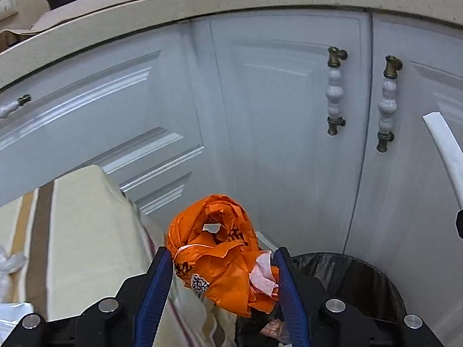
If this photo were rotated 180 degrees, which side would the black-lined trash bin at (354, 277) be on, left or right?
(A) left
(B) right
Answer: (A) left
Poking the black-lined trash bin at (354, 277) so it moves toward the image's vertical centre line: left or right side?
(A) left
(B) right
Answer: (B) right
